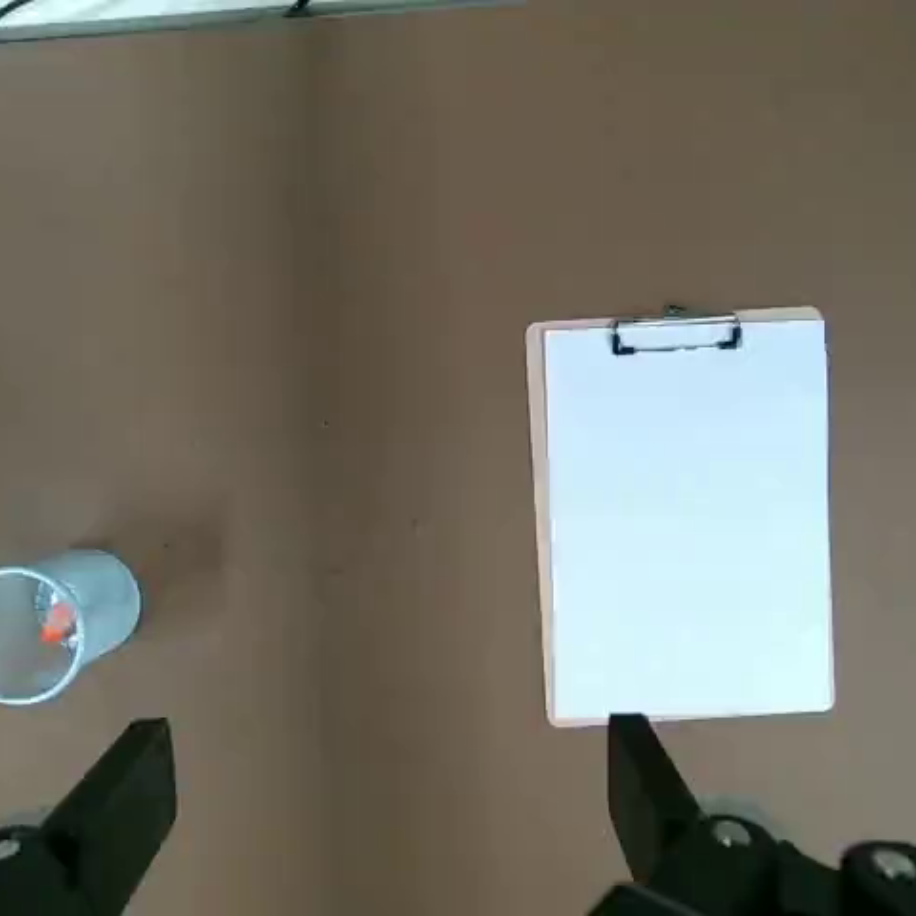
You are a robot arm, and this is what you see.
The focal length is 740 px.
(1) depth from camera for the clipboard at (684,521)
[A] 22 inches
[B] 37 inches
Solution: A
(2) Distance of the blue cup at (31,626) from the lens?
[A] 172 inches
[B] 21 inches
[C] 85 inches
[D] 42 inches
Solution: B
(3) Not the pixel distance, the real one: how far is the clipboard at (684,521) from the blue cup at (31,626)?
[A] 14 inches
[B] 19 inches
Solution: B
(4) In the real world, how wide is the clipboard at (684,521)?
[A] 9 inches
[B] 19 inches
[C] 41 inches
[D] 4 inches
Solution: A
